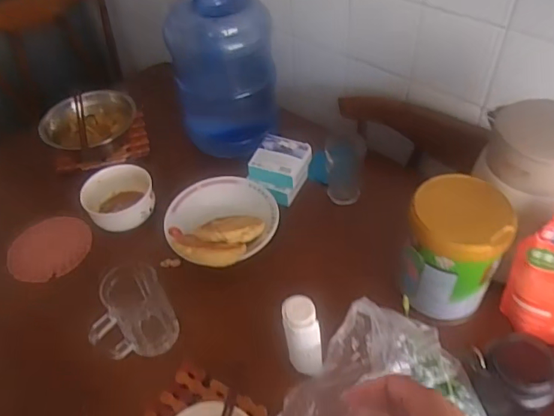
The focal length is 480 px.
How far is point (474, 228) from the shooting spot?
611 mm

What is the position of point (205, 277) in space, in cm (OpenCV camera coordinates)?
(-12.0, 11.5, 79.7)

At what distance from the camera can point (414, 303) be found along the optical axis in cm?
72.8

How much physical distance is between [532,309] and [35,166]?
189.2 centimetres

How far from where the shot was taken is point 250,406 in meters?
0.651

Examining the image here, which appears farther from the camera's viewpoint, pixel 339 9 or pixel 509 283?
pixel 339 9

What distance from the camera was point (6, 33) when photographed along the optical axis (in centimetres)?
167.3

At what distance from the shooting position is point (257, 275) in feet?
2.614

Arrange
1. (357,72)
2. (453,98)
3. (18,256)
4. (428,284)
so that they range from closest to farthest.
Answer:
1. (428,284)
2. (18,256)
3. (453,98)
4. (357,72)

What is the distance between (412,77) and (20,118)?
1537mm

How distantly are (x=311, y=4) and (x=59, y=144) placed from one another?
0.658 meters

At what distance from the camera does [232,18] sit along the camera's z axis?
917 millimetres

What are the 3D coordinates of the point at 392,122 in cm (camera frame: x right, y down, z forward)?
(25.3, -18.7, 104.9)

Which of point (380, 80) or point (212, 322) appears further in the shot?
point (380, 80)

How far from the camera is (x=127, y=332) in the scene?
713 millimetres

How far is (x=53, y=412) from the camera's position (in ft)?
3.734

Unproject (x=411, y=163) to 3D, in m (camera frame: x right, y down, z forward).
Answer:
(0.305, -0.100, 1.092)

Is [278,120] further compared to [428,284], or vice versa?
[278,120]

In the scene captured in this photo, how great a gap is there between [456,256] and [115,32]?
1660 mm

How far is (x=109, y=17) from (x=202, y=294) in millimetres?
1438

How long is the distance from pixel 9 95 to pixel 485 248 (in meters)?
1.792

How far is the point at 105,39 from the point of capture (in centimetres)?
196.7

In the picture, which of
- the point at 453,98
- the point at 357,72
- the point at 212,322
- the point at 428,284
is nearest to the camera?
the point at 428,284
